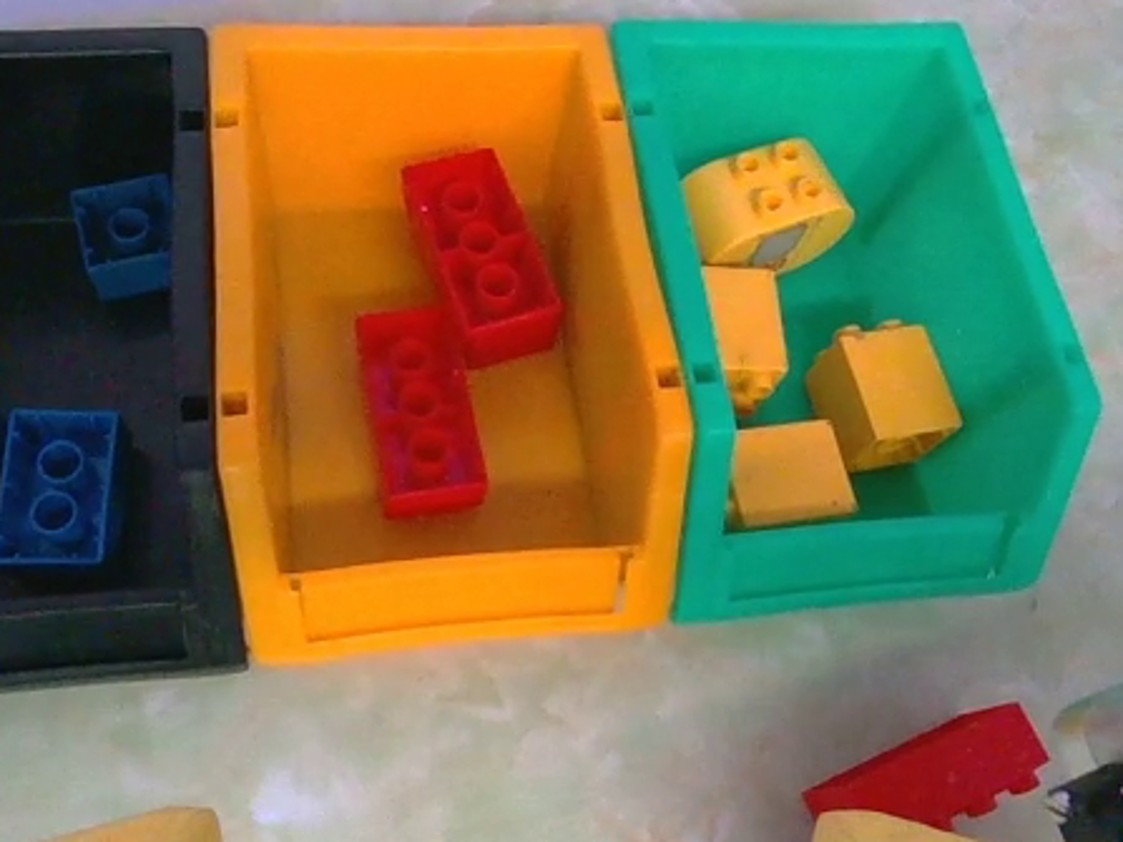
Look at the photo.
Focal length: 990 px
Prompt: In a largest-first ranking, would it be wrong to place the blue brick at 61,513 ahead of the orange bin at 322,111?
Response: yes

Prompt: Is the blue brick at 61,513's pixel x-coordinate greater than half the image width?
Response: no

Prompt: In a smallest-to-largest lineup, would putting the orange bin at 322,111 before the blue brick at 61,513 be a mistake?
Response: yes

